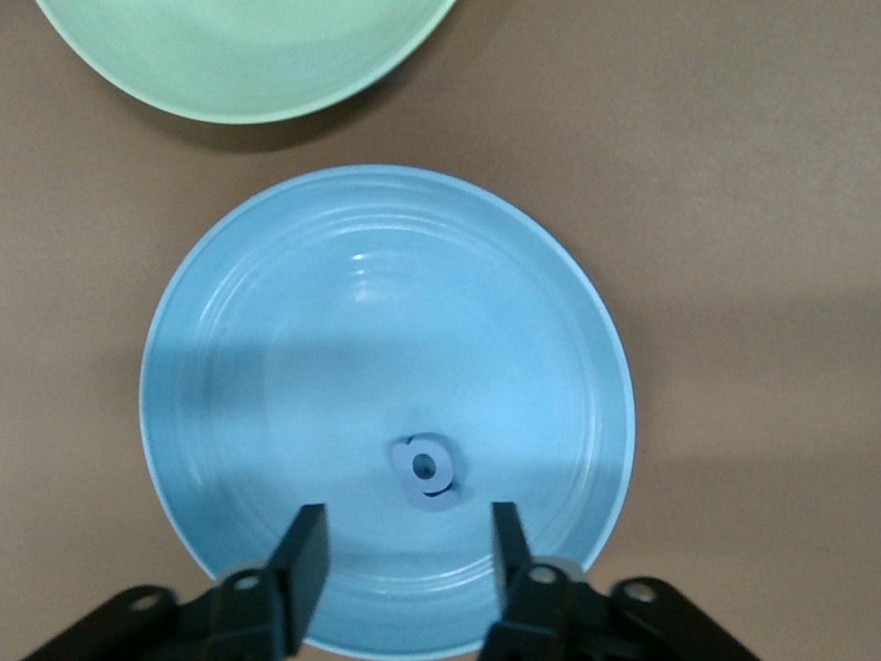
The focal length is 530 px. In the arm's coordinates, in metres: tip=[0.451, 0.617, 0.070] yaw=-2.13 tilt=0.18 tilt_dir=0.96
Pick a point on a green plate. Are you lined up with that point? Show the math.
Green plate: pixel (209, 61)
Where the gripper would land: (441, 459)
Gap right in the image ~ -0.090 m
Gap up in the image ~ 0.163 m
Image right, in the arm's axes = (cos(yaw), sin(yaw)) = (cos(-2.13), sin(-2.13)) = (-0.531, -0.848)
Image up, in the arm's axes = (-sin(yaw), cos(yaw)) = (0.848, -0.531)
Move = gap right * image right + gap up * image up = -0.090 * (-0.531, -0.848) + 0.163 * (0.848, -0.531) = (0.186, -0.010) m
Goal = tip + move = (0.451, 0.617) + (0.186, -0.010) = (0.637, 0.607) m
Distance to move = sqrt(0.186**2 + (-0.010)**2) = 0.186 m
Lined up (within 0.02 m)? 0.186 >= 0.02, so no
